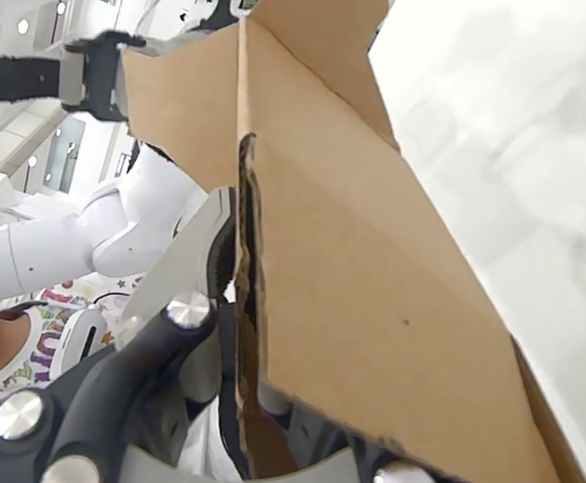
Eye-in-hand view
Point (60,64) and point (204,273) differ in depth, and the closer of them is point (204,273).
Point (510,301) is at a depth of 29 cm.
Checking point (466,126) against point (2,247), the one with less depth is point (466,126).
